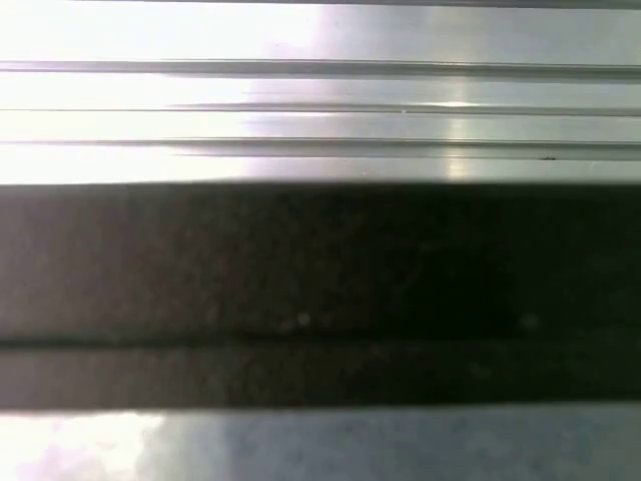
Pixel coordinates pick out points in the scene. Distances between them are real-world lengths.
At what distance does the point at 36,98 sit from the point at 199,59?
8.3 centimetres

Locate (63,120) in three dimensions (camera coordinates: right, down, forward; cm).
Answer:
(-12.7, -6.2, 19.6)

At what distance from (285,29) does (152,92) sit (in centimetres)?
7.4

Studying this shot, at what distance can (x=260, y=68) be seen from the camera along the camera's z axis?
20.1 centimetres

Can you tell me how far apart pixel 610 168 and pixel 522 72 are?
2.63 inches

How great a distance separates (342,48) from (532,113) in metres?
0.10

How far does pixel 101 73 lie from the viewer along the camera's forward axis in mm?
197

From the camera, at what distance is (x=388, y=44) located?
0.658ft

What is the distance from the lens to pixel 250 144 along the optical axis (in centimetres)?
20.0

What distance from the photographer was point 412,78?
202mm

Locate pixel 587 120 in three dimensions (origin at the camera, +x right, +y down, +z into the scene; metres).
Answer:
(0.139, -0.064, 0.202)

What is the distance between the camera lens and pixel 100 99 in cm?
19.7

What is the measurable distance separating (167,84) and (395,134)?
117 millimetres

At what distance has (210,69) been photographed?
0.656 ft

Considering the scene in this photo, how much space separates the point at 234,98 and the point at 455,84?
112mm

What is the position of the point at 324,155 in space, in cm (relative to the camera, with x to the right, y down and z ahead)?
(0.3, -4.5, 20.0)

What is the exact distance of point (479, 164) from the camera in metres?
0.20

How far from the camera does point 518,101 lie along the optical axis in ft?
0.66
